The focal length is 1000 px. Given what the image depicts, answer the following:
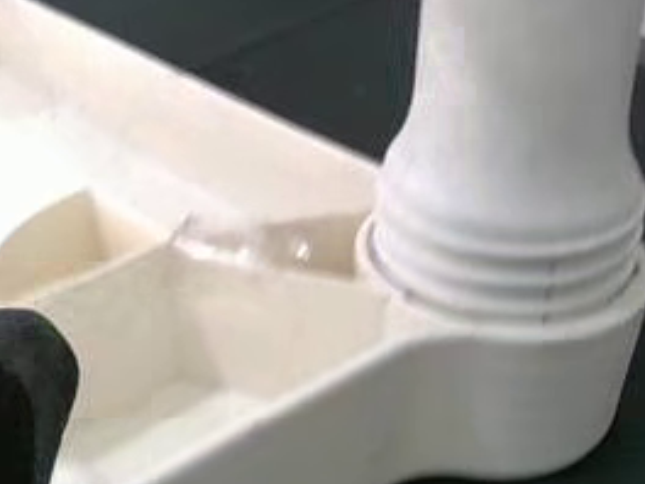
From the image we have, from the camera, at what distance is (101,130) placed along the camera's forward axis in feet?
1.044

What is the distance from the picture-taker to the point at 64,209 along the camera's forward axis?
22.6 cm

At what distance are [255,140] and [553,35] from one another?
0.356 ft

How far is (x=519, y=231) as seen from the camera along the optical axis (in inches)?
7.02

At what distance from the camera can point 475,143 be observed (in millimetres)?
176

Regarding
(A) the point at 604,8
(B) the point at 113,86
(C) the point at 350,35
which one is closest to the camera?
(A) the point at 604,8

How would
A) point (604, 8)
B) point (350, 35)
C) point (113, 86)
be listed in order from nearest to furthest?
1. point (604, 8)
2. point (113, 86)
3. point (350, 35)

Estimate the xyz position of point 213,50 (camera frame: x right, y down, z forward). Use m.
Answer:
(-0.046, -0.082, 0.426)

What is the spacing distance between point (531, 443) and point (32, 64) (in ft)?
0.752

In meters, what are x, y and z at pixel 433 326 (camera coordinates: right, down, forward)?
(0.021, 0.016, 0.185)

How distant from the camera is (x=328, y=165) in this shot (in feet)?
0.766

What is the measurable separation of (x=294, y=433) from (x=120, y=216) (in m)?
0.077

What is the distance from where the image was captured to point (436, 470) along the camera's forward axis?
205 mm

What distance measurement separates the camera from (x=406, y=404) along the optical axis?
0.617 feet

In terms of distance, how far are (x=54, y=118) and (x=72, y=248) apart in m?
0.112

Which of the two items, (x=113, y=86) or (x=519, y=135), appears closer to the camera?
(x=519, y=135)

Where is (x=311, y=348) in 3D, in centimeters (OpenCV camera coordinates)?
(-0.2, 2.2, 20.3)

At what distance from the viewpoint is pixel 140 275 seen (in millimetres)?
203

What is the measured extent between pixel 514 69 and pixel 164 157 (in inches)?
5.83

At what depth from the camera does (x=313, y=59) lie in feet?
1.374

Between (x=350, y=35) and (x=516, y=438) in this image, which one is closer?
(x=516, y=438)

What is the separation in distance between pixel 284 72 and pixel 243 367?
0.214 meters

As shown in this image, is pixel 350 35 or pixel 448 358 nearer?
pixel 448 358
